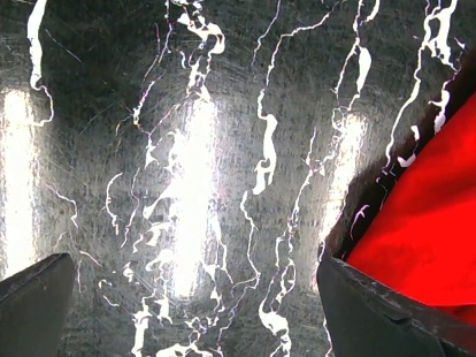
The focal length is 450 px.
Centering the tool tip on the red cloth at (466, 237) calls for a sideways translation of 16.9 cm to the right.
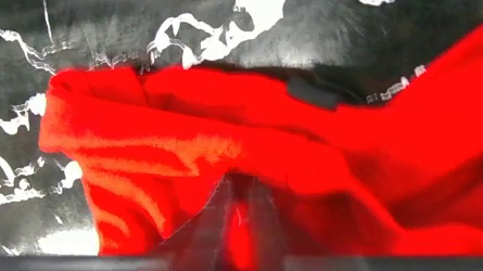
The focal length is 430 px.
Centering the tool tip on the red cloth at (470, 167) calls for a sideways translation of 6.5 cm to the right.
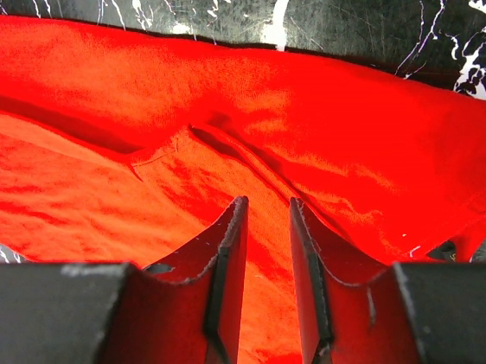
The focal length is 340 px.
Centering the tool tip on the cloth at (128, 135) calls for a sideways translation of 10.2 cm to the left.
